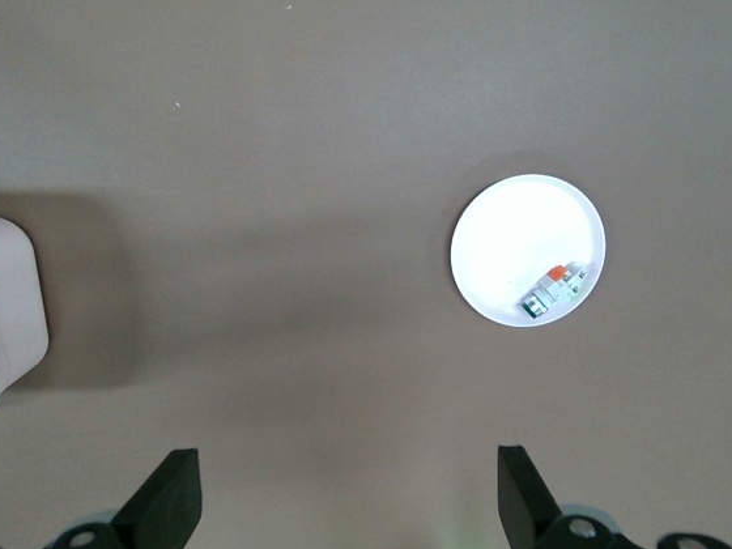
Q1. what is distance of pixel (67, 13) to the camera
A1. 56.4 cm

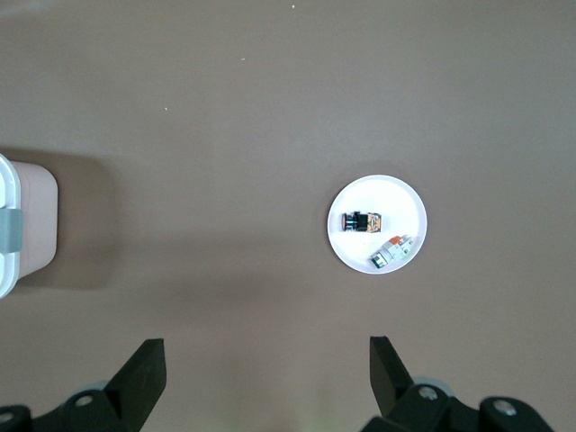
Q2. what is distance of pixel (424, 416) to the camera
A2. 9.4 cm

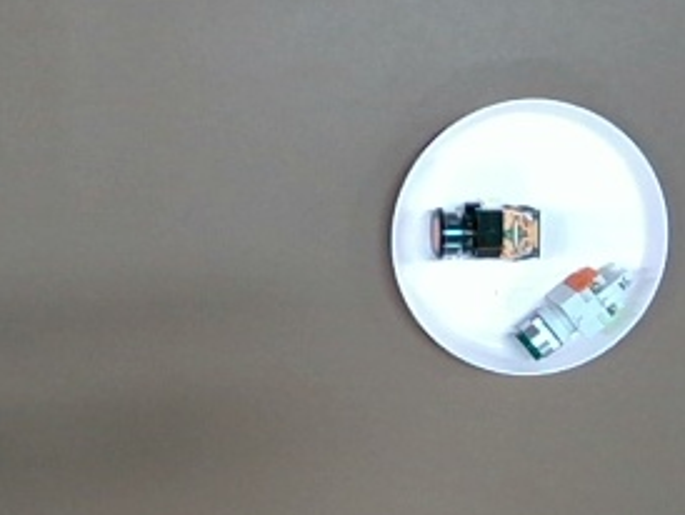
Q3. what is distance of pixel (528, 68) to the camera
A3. 65.3 cm

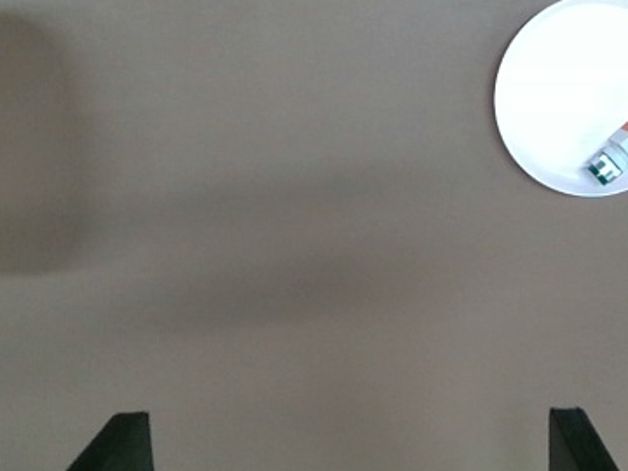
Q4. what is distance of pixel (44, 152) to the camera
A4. 67.6 cm

